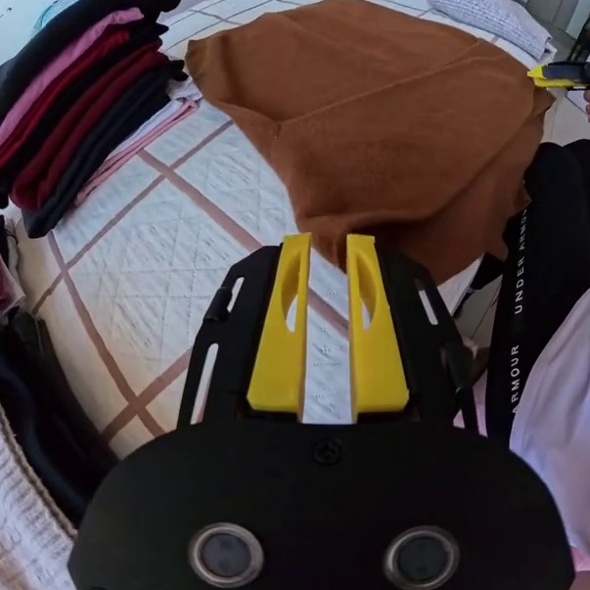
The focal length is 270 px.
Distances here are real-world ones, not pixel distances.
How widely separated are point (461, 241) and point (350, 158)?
149 mm

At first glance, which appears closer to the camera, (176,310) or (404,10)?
(176,310)

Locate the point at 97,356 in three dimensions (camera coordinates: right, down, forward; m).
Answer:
(-0.204, 0.072, 0.244)

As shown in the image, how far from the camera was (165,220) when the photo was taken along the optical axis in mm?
276

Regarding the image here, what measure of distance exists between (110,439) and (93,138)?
34.4cm

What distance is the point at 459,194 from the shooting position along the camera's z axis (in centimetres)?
25.2

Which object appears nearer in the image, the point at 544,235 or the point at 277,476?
the point at 277,476

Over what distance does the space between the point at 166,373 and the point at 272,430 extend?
0.696 feet

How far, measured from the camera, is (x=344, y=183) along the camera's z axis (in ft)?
0.811

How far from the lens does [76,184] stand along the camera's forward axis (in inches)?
10.90

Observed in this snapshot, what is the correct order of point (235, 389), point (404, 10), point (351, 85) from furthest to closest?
point (404, 10), point (351, 85), point (235, 389)

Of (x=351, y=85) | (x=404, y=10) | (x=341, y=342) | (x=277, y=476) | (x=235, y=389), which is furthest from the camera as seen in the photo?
(x=404, y=10)

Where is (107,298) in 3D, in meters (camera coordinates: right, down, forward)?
(-0.202, 0.012, 0.259)

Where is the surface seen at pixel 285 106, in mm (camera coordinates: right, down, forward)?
(-16, -238, 294)

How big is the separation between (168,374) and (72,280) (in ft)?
0.590

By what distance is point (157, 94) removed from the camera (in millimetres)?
280

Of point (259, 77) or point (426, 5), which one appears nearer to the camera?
point (259, 77)

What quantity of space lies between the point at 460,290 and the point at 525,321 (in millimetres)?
138

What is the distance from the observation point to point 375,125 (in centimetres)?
25.6

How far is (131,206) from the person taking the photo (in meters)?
0.291

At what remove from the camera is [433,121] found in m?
0.257

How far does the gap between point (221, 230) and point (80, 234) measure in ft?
0.693

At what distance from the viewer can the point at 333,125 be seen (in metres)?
0.258
